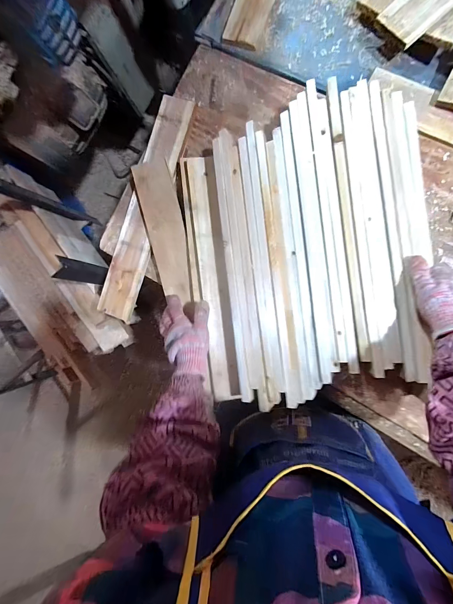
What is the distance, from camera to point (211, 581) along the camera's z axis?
18.8cm

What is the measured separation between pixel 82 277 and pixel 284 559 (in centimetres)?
64.4

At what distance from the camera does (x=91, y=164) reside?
1416mm

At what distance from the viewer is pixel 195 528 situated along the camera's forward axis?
0.816 ft

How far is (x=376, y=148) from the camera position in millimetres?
473

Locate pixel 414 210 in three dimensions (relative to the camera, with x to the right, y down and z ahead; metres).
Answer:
(0.314, -0.153, 0.458)

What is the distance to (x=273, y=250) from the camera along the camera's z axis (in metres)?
0.50

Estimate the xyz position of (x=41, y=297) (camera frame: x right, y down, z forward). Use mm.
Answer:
(-579, -14, 860)

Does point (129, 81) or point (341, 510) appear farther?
point (129, 81)

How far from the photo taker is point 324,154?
48.9cm

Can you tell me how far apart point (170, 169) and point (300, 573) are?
0.66 metres

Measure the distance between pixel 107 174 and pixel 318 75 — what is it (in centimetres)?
114.0

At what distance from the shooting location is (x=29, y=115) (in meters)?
0.78

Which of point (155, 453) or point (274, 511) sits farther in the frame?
point (155, 453)

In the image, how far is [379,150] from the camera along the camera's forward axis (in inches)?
18.55

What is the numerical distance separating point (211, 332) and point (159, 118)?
1.595 feet

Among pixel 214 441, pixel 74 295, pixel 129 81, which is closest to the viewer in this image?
pixel 214 441

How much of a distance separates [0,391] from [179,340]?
0.88 metres

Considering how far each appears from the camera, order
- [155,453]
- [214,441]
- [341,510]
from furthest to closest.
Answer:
[214,441] > [155,453] > [341,510]

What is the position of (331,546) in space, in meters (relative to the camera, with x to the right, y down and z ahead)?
(0.072, 0.168, 0.189)

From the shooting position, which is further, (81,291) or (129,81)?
(129,81)

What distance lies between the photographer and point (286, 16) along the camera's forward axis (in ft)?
1.93

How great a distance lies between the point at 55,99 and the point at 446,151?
38.09 inches
